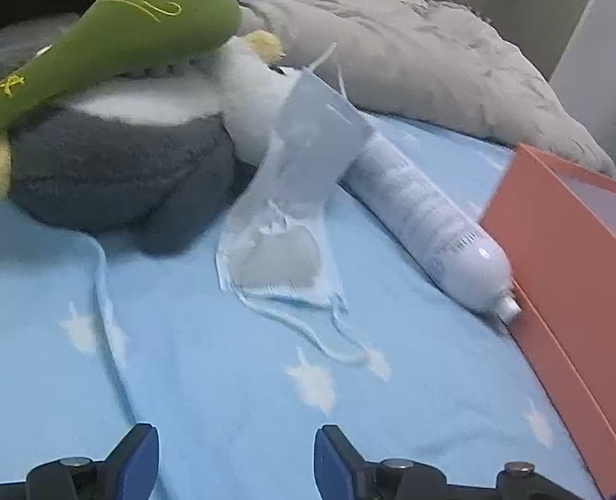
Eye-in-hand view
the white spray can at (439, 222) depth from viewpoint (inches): 16.8
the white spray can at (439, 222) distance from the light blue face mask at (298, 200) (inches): 4.4
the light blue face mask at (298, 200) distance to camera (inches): 16.2
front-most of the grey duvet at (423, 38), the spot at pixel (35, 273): spot at pixel (35, 273)
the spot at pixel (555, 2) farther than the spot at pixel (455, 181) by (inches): 47.7
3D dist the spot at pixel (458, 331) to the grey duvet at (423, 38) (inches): 19.4
